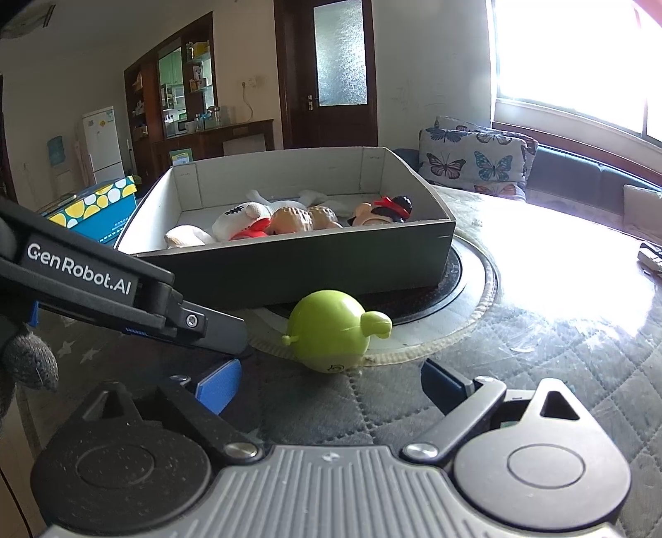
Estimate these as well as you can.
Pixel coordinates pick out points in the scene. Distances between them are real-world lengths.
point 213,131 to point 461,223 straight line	2.09 m.
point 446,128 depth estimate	1.50 m.
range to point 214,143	1.94 m.
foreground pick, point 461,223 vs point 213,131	Point 461,223.
